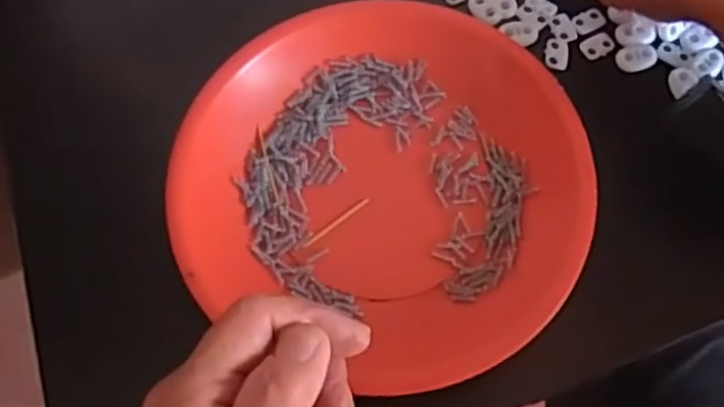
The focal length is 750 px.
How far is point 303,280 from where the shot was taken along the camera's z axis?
1.181 ft

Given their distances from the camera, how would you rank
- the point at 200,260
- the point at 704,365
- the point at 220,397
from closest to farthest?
the point at 220,397 < the point at 200,260 < the point at 704,365

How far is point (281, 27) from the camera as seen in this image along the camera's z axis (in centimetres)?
38.9

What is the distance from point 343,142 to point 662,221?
0.171 metres

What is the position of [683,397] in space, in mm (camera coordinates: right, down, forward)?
(213, 126, 494)

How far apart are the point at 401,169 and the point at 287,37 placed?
9.2 centimetres

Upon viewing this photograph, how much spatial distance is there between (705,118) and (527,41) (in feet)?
0.365

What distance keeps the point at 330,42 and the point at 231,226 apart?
0.365ft

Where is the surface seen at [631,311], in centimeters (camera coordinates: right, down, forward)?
(14.0, 5.5, 38.4)

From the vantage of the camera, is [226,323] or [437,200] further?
[437,200]

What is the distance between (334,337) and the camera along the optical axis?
0.269 meters

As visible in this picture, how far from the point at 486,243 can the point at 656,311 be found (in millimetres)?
100

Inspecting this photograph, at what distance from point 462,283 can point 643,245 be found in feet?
0.346

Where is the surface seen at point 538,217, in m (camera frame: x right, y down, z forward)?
(0.085, 0.006, 0.356)

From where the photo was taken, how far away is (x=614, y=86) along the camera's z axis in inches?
15.52

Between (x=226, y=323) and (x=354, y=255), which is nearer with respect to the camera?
(x=226, y=323)

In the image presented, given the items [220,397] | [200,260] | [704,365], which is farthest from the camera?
[704,365]

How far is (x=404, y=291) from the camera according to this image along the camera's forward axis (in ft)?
1.177

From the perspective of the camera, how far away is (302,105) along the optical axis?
392 mm

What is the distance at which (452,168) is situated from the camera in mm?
377

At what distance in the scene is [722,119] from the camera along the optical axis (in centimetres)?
32.0

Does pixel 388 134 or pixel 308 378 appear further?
pixel 388 134

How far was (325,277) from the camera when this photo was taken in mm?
361
